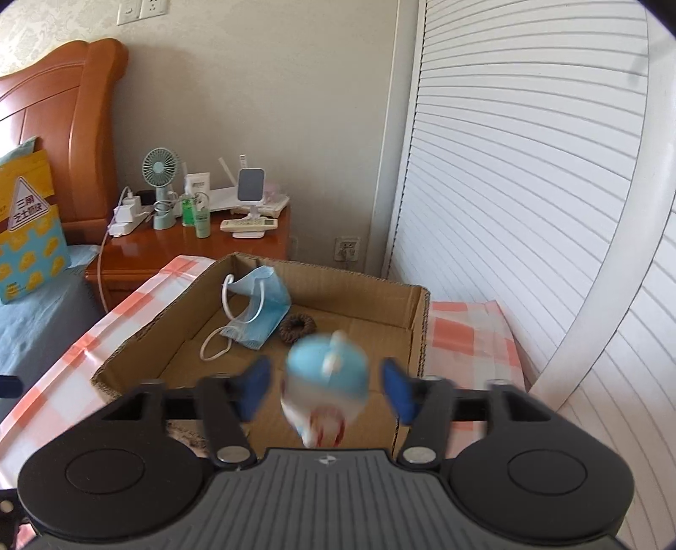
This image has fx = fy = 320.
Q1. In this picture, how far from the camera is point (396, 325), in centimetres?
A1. 38 cm.

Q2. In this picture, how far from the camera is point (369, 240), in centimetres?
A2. 104 cm.

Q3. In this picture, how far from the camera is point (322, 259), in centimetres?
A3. 108 cm.

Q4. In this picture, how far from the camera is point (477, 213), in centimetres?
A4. 51 cm.

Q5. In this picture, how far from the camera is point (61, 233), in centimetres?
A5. 54 cm.

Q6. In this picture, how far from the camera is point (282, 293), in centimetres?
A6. 35 cm.

